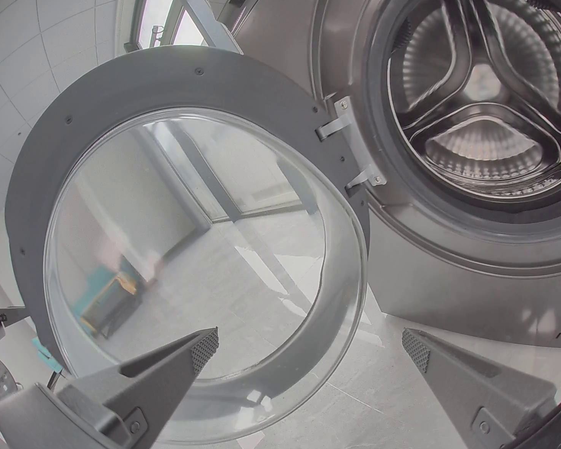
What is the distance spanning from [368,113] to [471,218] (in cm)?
18.2

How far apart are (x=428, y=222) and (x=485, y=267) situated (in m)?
0.111

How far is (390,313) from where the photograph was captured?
440 millimetres

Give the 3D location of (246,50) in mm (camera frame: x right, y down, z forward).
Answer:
(-61, -269, 252)

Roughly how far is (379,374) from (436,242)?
0.355 m

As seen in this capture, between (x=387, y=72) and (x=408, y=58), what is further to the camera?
(x=408, y=58)

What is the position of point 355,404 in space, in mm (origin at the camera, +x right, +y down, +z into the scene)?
(157, 410, 330)

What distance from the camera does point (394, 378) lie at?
1.085 ft

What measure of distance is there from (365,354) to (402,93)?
66.1 centimetres

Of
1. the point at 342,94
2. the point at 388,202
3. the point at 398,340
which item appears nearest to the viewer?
the point at 342,94

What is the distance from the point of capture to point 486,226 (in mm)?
166

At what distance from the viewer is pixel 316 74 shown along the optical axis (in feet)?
0.700

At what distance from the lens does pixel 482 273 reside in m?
0.192

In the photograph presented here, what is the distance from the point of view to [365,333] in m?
0.476

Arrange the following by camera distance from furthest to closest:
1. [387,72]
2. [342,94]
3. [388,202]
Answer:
[388,202] > [342,94] > [387,72]

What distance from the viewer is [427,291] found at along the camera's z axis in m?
0.300

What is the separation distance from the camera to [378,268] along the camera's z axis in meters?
0.366

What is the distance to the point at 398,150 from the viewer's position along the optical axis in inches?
8.03

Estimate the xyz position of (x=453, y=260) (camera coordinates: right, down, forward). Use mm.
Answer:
(250, 52, 223)

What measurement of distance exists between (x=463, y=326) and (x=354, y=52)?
1.649 ft

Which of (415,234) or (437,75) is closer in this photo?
(415,234)

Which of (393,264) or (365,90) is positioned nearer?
(365,90)

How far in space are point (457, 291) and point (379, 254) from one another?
15.8 centimetres
